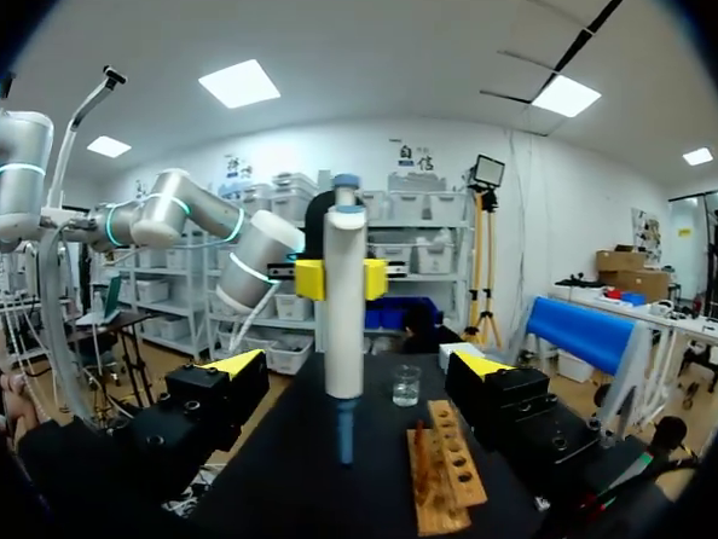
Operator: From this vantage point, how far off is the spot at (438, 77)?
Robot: The camera's distance to the spot at (438, 77) comes out to 1.66 m.
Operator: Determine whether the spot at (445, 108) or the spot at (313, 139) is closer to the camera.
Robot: Of the spot at (313, 139) and the spot at (445, 108), the one nearer the lens is the spot at (445, 108).
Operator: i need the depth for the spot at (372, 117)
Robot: The distance between the lens and the spot at (372, 117) is 2.44 m.
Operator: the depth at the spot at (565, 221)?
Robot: Measured from the camera, the spot at (565, 221) is 2.27 m away.
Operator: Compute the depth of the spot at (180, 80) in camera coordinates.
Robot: The spot at (180, 80) is at a depth of 1.34 m.
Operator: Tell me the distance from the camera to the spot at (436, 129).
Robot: The camera is separated from the spot at (436, 129) by 2.38 m.
